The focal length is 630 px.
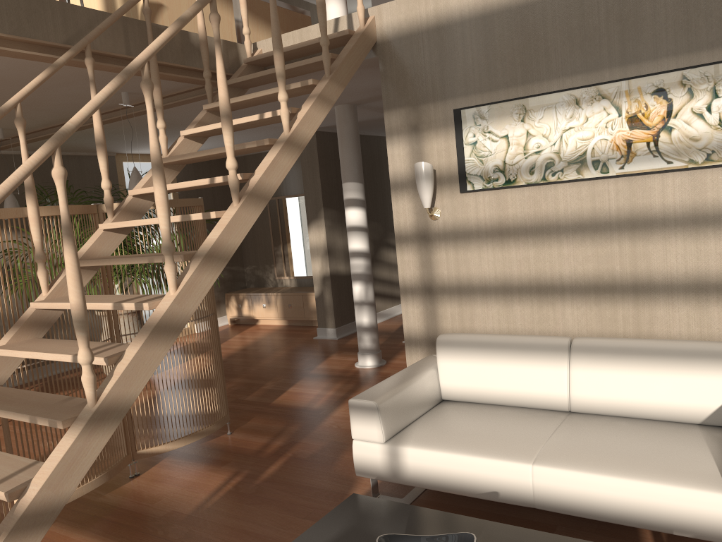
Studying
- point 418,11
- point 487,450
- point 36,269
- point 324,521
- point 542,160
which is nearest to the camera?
point 324,521

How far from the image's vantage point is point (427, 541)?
207 cm

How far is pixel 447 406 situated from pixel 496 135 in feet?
5.04

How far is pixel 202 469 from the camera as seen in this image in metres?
3.79

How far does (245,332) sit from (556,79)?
581 centimetres

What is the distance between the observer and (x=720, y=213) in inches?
119

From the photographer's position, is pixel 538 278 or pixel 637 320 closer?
pixel 637 320

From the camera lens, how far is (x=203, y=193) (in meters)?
8.69

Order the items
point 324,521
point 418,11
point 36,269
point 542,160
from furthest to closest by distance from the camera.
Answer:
point 418,11, point 542,160, point 36,269, point 324,521

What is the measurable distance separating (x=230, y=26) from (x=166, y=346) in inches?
164

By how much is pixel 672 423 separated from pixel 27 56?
357cm

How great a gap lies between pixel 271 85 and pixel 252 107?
89 cm

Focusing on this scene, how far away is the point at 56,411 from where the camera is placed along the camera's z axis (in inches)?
90.8

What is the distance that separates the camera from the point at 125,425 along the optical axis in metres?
3.73

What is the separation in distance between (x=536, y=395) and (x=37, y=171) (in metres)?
5.89

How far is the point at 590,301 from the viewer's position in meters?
3.41

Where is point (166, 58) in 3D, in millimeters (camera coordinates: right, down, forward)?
(-1197, -1310, 3853)

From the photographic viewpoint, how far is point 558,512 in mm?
2505

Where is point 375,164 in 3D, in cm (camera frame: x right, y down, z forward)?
(19, -137, 805)

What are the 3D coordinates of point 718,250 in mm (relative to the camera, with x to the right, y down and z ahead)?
(1741, -101, 3048)

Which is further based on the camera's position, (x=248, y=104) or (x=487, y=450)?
(x=248, y=104)

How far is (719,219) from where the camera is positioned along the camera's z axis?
3.03 metres

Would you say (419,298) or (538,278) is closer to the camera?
(538,278)
